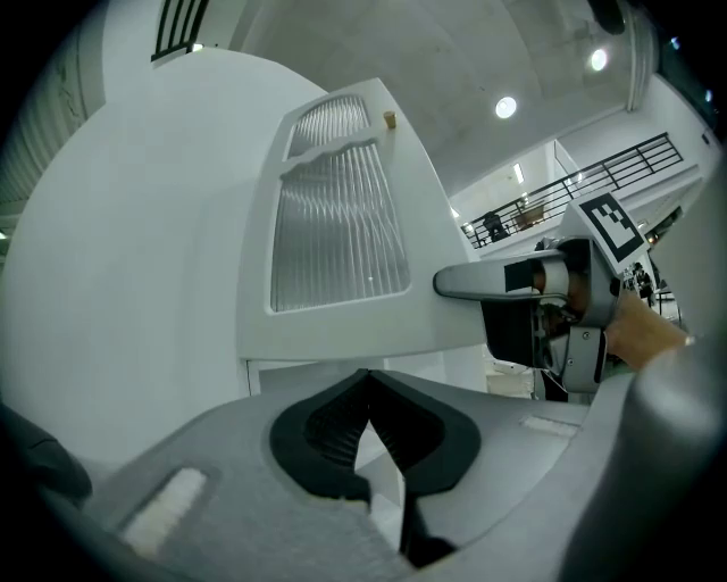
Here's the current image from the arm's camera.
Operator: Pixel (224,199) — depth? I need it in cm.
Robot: 39.8 cm
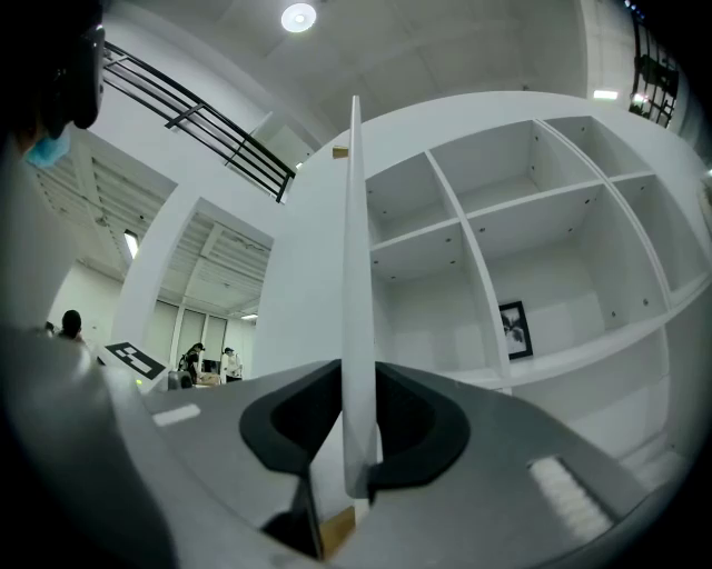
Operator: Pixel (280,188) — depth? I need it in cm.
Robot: 188.5 cm
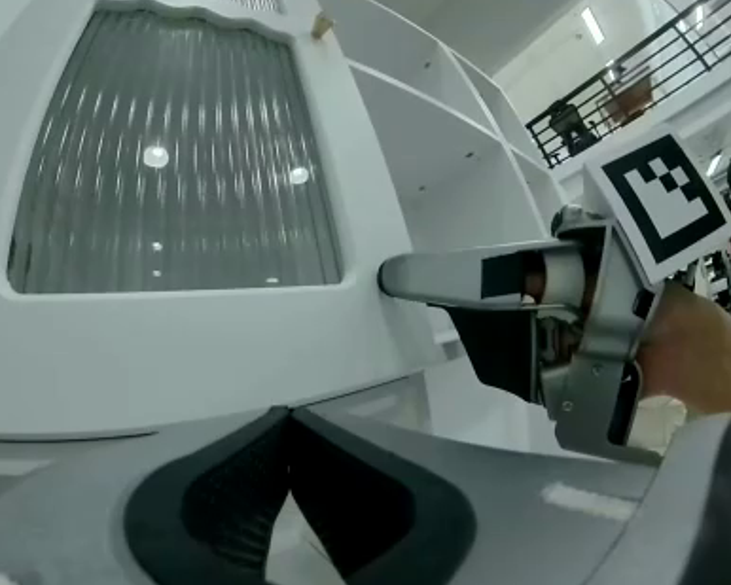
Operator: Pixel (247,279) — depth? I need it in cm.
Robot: 14.5 cm
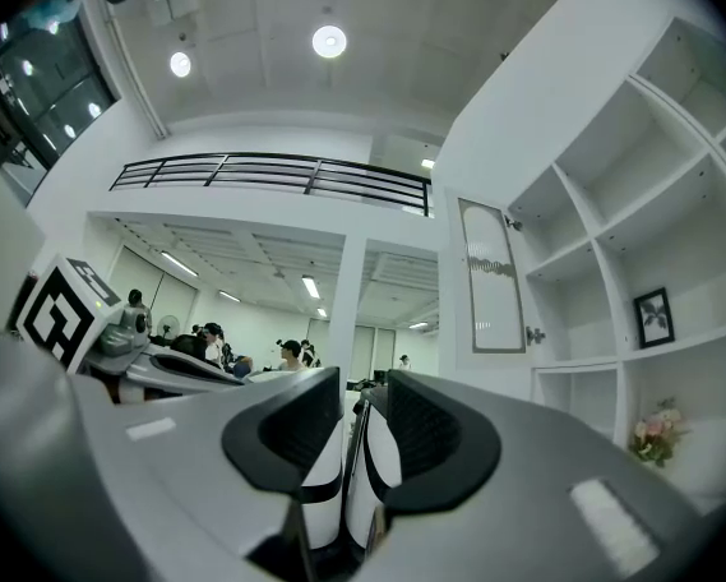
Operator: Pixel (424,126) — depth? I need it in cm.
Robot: 261.6 cm
